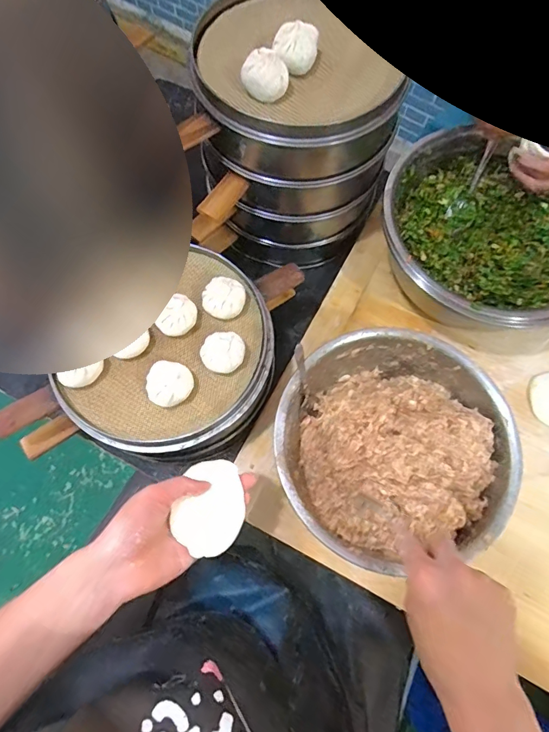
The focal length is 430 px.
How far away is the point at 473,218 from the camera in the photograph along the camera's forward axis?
60.3 centimetres

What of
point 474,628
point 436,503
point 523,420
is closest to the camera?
point 474,628

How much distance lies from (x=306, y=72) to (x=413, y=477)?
0.464m

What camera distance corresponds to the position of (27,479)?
1274 millimetres

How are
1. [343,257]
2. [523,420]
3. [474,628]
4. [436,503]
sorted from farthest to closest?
1. [343,257]
2. [523,420]
3. [436,503]
4. [474,628]

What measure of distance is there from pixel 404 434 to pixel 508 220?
0.340 metres

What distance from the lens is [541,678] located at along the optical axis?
484mm

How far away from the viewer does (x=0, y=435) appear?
1.569ft

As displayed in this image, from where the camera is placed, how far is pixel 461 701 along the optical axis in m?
0.294

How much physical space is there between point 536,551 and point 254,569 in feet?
1.138

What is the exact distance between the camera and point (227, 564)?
52.2cm

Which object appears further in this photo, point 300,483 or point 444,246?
point 444,246

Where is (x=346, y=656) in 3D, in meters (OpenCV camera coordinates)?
(0.083, 0.334, 0.496)

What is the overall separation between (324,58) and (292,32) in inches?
1.83

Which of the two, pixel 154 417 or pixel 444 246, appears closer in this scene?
pixel 154 417

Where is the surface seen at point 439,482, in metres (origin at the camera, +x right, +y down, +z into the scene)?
(0.174, 0.123, 0.456)

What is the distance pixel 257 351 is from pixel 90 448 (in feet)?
3.205

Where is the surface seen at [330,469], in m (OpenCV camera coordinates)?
(0.067, 0.123, 0.514)

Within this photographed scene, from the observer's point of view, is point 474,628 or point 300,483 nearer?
point 474,628

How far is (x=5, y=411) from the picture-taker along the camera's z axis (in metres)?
0.482

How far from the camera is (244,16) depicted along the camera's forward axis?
512 millimetres

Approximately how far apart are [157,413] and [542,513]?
0.488m

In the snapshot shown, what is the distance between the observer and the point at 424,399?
509mm
